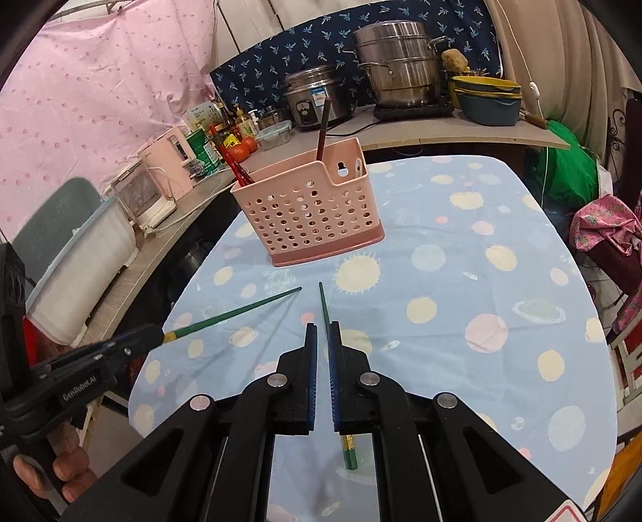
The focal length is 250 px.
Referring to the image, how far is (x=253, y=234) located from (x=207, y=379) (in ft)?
1.047

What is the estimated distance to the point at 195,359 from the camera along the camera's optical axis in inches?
12.54

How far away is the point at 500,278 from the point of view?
24.4 cm

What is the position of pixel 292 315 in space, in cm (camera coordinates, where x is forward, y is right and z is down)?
(32.2, -3.9, 5.9)

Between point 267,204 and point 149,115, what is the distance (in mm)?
946

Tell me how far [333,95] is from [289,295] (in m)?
0.838

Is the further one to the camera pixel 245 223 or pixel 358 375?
pixel 245 223

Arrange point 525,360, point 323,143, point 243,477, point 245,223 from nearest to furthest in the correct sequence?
point 243,477 → point 525,360 → point 323,143 → point 245,223

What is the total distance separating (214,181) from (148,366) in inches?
24.37

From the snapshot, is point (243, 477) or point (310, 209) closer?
point (243, 477)

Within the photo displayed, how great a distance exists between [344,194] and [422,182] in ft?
0.746

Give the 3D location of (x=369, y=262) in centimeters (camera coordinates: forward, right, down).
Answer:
(33.9, 6.5, -1.1)

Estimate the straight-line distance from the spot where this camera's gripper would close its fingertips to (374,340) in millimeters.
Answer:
145

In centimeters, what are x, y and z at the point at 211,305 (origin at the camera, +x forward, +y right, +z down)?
(39.2, -19.0, 6.1)

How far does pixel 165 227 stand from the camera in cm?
56.4

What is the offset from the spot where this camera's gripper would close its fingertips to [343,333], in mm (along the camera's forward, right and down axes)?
(150, 22, 36)

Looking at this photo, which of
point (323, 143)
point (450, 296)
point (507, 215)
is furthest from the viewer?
point (507, 215)

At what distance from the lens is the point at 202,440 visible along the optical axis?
0.169ft

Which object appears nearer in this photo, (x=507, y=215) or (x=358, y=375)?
(x=358, y=375)

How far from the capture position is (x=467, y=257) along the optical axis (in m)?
0.284

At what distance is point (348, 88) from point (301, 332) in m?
1.176

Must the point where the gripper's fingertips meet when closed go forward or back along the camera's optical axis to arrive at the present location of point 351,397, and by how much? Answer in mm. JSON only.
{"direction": "back", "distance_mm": 56}

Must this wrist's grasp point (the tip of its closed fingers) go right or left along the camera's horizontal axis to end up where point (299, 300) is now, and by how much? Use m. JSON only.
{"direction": "left", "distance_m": 0.033}

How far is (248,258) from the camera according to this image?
45.1cm

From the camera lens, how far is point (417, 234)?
0.345m

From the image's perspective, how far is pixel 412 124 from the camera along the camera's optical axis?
0.653m

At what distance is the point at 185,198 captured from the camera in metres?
0.737
